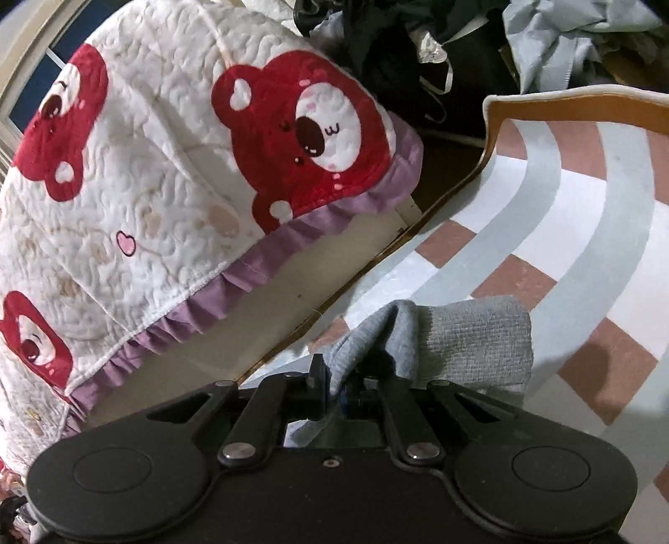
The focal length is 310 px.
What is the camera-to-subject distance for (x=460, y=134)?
0.475 metres

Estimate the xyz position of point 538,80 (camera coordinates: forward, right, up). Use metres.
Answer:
(0.208, 0.204, 0.209)

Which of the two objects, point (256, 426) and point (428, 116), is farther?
point (428, 116)

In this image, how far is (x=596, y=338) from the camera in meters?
0.188

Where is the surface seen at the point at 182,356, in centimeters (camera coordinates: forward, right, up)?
(44.5, -25.0, -11.1)

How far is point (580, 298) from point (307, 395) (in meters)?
0.266

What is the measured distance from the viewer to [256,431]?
62mm

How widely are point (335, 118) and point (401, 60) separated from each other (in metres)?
0.128

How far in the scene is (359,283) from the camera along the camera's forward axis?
18.05 inches

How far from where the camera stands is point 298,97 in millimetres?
313

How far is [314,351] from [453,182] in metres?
0.342

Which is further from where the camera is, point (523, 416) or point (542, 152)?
point (542, 152)

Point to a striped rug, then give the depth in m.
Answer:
(586, 218), 0.245 m

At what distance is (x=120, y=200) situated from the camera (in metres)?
0.303

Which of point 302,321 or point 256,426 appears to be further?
point 302,321

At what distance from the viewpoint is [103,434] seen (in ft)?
0.160

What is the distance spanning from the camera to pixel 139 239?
1.073 feet

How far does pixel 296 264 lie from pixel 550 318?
1.071ft
